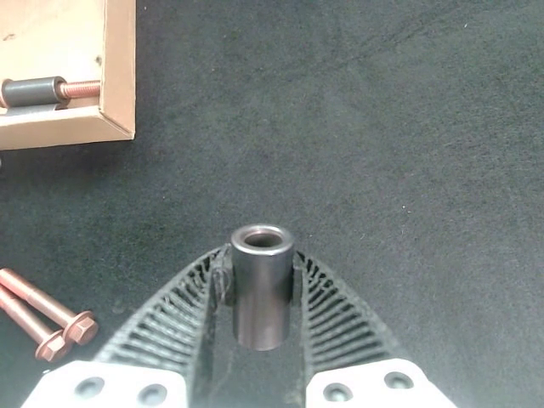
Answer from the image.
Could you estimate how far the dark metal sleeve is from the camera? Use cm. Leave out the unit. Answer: 11.9
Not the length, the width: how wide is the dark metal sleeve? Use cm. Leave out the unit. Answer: 1.9
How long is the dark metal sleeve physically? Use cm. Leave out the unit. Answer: 4.1
